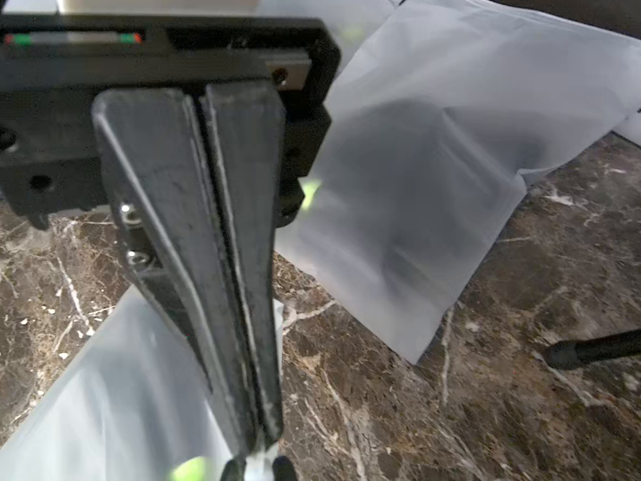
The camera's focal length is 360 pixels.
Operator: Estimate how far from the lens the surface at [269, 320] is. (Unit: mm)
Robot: From the lens, the surface at [269, 320] is about 76 mm away.
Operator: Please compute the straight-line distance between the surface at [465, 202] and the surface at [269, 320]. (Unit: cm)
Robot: The surface at [465, 202] and the surface at [269, 320] are 26.1 cm apart.
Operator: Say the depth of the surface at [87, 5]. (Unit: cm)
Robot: In this image, the depth of the surface at [87, 5] is roughly 8.3 cm.
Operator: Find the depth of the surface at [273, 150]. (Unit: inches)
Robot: From the lens, the surface at [273, 150] is about 3.4 in away.
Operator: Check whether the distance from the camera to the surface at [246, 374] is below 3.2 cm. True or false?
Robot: False
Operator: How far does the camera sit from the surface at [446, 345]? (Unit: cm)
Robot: The range from the camera to the surface at [446, 345] is 29.8 cm.
